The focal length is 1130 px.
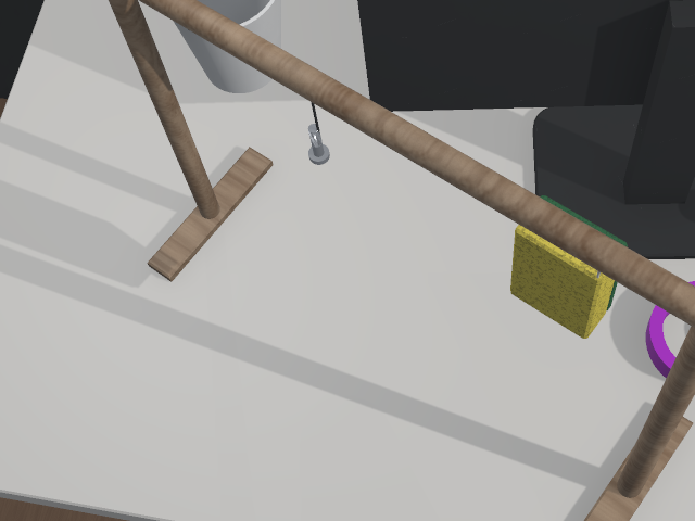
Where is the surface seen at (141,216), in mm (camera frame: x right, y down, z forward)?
(-208, -44, 1134)

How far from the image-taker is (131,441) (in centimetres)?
103.0

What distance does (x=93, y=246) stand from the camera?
112.3 centimetres

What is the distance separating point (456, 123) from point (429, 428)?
32.3cm

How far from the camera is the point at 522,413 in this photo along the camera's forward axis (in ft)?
3.312

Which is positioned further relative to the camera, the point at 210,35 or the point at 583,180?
the point at 583,180

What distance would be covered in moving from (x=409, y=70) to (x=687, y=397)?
0.364 metres

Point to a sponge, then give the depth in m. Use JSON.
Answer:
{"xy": [560, 280], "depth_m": 0.723}

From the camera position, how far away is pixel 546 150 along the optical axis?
111.4 centimetres

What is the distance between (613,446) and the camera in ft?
3.245

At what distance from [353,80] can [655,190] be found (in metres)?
0.331

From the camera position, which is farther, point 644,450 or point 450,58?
point 450,58

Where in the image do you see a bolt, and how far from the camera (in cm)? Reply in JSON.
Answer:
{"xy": [317, 148], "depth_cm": 80.3}

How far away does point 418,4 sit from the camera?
0.864m

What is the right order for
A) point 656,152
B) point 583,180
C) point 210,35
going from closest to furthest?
point 210,35 < point 656,152 < point 583,180

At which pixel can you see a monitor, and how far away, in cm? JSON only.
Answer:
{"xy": [602, 68], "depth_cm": 93.1}

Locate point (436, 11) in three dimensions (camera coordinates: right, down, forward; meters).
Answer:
(0.068, -0.192, 0.870)

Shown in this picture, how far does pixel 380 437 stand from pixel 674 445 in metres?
0.253

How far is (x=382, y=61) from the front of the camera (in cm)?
93.0

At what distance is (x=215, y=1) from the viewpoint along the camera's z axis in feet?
2.844
